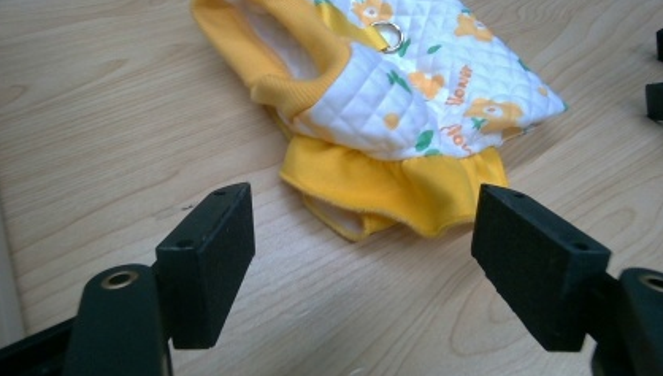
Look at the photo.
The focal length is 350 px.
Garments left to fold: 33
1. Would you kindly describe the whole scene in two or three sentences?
A white quilted piece of clothing with orange flowers, green leaves and yellow trim lies on a pale wood-grain surface, with a metal ring attached to it by a yellow loop. Two black gripper jaws reach in from the lower left and lower right, spread apart. Some small dark objects are partly visible at the right edge.
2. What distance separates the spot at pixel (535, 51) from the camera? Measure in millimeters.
247
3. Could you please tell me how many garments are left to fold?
33 garments
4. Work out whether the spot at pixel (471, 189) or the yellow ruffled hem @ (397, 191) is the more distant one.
yellow ruffled hem @ (397, 191)
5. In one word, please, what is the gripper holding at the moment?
Nothing
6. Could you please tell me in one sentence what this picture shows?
A small white quilted garment with a floral print and yellow trim lies on a light wooden surface in front of a robot gripper's open black jaws.
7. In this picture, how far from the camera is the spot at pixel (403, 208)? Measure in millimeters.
145
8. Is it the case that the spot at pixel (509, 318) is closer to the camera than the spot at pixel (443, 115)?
yes
